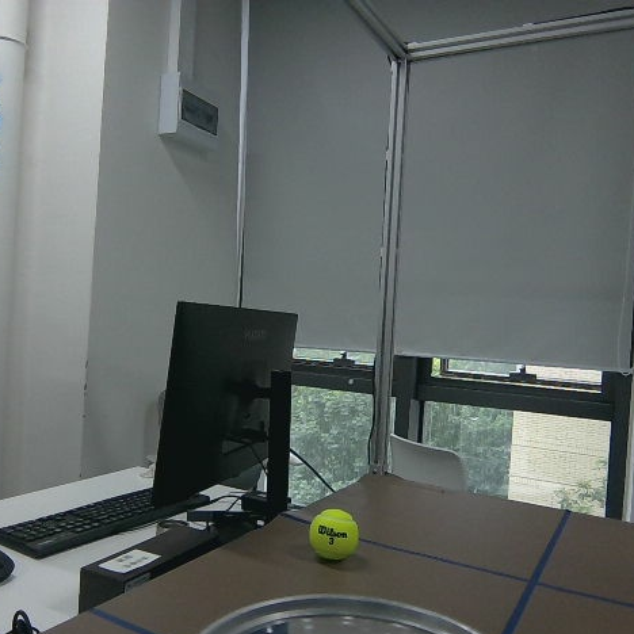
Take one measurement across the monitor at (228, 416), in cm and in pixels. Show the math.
True size: about 31.2 cm
Opposite edges: (221, 482), (241, 308)
Apparent size = sqrt((241 - 221)^2 + (482 - 308)^2) = 175 px
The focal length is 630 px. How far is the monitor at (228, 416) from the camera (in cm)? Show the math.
Distance = focal length * true size / apparent size = 630 * 31.2 / 175 = 112.3 cm
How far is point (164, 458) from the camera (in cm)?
94.6
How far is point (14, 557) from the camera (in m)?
1.055
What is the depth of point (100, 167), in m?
2.262
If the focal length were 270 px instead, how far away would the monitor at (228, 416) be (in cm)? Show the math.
Distance = focal length * true size / apparent size = 270 * 31.2 / 175 = 48.1 cm
